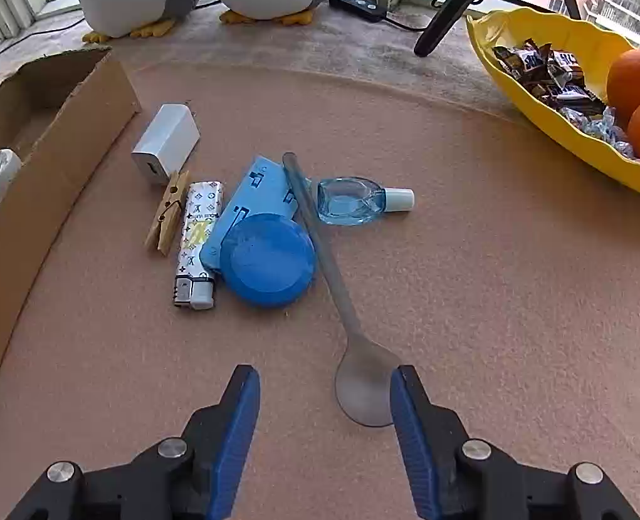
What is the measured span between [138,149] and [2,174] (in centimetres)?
12.0

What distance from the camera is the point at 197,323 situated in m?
0.201

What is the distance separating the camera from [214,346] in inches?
7.66

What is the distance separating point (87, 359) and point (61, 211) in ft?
0.371

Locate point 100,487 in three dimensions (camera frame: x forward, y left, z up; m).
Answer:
(0.064, 0.048, -0.049)

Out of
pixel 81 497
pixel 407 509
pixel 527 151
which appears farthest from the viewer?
pixel 527 151

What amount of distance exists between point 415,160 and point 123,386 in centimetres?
22.6

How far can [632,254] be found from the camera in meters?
0.203

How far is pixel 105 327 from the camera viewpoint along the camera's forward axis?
0.664ft

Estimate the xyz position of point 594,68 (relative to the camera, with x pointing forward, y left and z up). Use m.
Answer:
(0.274, -0.268, 0.192)

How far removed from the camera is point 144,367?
0.190m

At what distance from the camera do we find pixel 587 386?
0.168m

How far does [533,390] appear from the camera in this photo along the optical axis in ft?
0.561

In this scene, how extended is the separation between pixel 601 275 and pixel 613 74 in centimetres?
20.1

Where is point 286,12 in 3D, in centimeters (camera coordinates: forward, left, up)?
(33.5, 3.4, 25.2)

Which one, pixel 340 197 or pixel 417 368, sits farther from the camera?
pixel 340 197

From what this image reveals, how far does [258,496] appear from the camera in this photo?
0.515ft

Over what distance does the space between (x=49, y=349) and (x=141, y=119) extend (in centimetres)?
19.9

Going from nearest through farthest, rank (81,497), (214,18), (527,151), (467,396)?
1. (81,497)
2. (467,396)
3. (527,151)
4. (214,18)

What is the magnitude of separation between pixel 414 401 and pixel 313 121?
0.731 feet

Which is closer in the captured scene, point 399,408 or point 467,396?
point 399,408

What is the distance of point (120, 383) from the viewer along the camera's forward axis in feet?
0.612

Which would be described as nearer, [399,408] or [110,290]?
[399,408]
